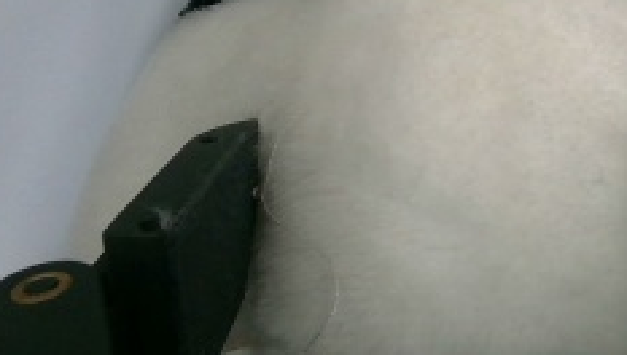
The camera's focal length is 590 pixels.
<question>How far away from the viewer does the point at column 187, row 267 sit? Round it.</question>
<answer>Roughly 7 cm from the viewpoint.</answer>
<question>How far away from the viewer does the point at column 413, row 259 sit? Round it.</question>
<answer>Roughly 9 cm from the viewpoint.</answer>
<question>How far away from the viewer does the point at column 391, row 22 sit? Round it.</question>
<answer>Roughly 12 cm from the viewpoint.</answer>
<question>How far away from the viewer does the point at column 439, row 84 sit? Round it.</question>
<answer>Roughly 10 cm from the viewpoint.</answer>
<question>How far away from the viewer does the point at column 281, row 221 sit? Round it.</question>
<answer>Roughly 10 cm from the viewpoint.</answer>
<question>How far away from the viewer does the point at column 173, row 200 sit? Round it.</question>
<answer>Roughly 8 cm from the viewpoint.</answer>
